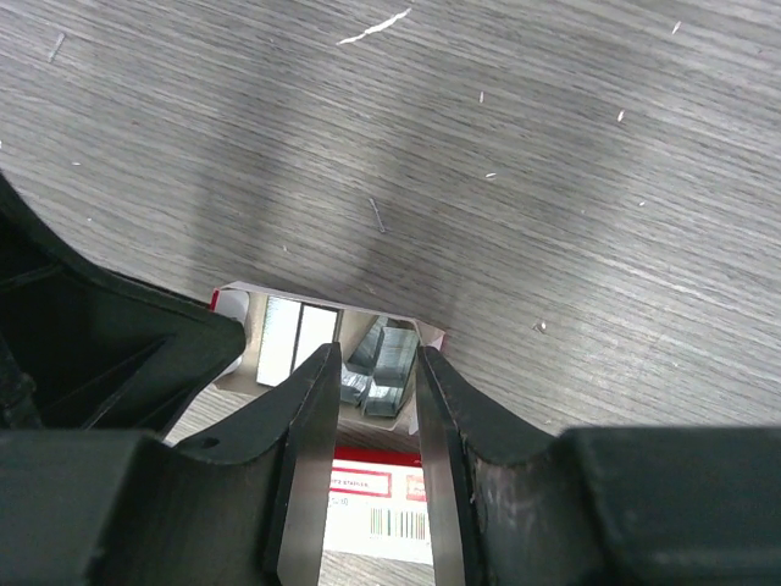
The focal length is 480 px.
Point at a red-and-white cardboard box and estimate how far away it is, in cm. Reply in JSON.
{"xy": [378, 513], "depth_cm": 17.3}
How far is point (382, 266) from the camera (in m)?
0.171
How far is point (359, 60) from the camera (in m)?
0.158
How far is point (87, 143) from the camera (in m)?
0.185
